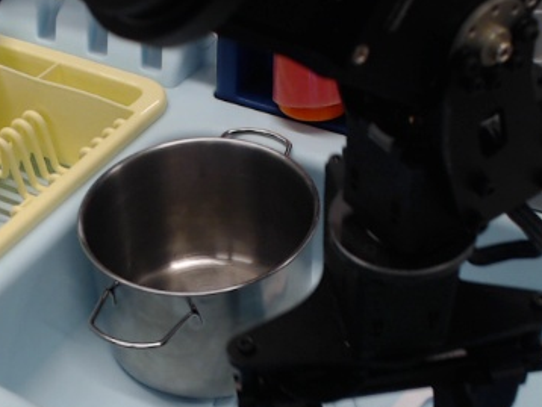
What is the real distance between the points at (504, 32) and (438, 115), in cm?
3.4
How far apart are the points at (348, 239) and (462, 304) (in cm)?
6.1
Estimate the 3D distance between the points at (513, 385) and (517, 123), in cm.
10.5
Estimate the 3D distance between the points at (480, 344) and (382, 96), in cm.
10.0
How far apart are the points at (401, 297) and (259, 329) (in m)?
0.049
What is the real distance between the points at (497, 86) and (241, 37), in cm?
6.5
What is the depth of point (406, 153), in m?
0.217
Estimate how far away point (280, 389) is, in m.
0.289
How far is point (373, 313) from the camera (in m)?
0.261
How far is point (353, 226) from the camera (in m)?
0.249
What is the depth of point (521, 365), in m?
0.288
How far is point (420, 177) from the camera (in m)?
0.219
